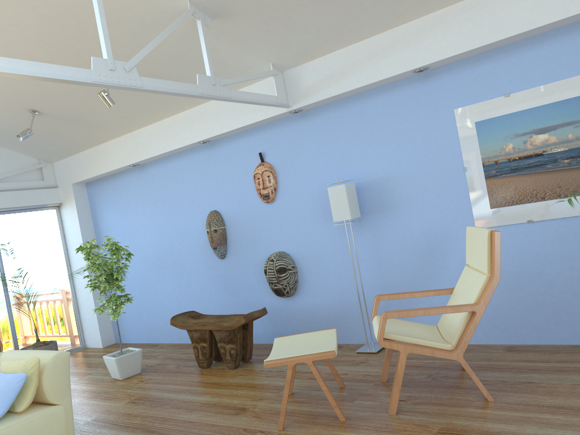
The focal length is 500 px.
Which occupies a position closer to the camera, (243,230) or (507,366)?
(507,366)

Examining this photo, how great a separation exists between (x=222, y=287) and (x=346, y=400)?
8.21 feet

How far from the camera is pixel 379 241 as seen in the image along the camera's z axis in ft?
14.3

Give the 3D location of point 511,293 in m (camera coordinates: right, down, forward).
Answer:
(1.67, 0.57, 3.79)

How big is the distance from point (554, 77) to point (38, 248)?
6135 mm

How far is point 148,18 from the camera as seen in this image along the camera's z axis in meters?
3.88

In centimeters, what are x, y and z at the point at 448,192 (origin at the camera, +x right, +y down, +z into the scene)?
(126, -20, 398)

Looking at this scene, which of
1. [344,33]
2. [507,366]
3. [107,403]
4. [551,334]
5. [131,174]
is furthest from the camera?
[131,174]

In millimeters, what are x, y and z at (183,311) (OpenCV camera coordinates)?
(-1262, 1108, 5935)

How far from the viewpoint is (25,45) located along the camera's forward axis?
4.26 meters

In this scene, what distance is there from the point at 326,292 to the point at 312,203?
2.81ft

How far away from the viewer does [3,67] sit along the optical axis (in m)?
2.50

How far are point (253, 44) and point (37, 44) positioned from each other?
1.84 metres

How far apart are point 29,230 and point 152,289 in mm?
1839

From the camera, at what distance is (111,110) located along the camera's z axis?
209 inches

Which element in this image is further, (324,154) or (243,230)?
(243,230)

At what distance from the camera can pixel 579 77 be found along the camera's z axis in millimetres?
3375

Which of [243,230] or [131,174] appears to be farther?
[131,174]

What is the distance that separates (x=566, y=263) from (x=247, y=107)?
3.00 m

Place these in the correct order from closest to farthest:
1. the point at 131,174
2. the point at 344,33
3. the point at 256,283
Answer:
1. the point at 344,33
2. the point at 256,283
3. the point at 131,174

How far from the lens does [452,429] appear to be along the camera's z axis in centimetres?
267

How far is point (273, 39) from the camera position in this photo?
4.06 metres

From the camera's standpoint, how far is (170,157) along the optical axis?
577 centimetres
